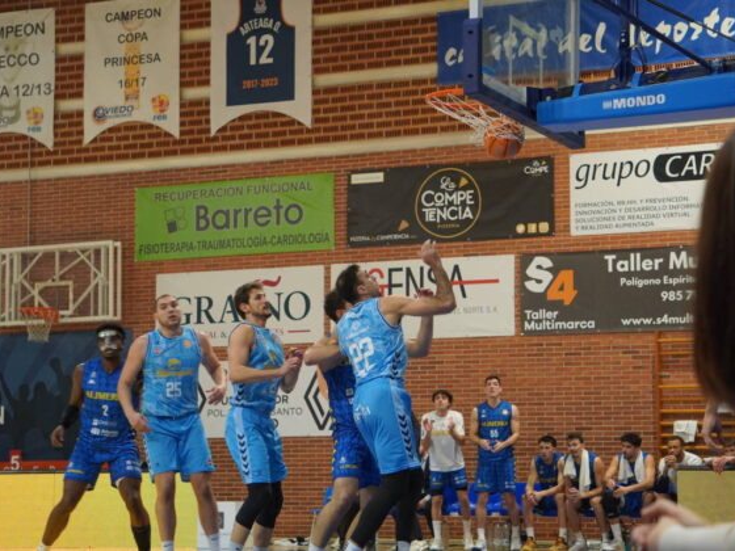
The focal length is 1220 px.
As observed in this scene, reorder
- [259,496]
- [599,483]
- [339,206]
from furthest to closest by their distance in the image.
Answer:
1. [339,206]
2. [599,483]
3. [259,496]

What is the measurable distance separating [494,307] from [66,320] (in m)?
6.77

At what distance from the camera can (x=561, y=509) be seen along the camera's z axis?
1522 cm

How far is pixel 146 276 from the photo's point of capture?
19048 mm

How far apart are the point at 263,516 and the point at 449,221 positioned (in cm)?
873

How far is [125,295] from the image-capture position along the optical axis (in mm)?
19140

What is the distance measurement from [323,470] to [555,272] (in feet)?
14.4

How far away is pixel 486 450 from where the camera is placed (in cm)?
1578

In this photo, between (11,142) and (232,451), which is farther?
(11,142)

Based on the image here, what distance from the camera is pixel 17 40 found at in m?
20.2

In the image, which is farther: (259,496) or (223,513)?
(223,513)

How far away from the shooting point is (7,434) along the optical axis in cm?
1913

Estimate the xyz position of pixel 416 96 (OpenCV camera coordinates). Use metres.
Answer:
(0.71, -2.59, 17.69)

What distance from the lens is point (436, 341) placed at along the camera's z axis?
17239mm

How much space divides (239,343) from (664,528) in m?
7.67

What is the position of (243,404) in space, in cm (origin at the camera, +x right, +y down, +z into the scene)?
(-97, 101, 950)

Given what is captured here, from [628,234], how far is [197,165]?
6.79m

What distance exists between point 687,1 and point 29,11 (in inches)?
426

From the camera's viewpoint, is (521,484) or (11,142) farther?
(11,142)

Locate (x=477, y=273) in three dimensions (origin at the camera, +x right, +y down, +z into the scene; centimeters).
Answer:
(153, -3, 1702)

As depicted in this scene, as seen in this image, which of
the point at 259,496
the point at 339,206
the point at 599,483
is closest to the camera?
the point at 259,496

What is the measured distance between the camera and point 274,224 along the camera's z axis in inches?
722

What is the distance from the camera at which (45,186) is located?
1988 cm
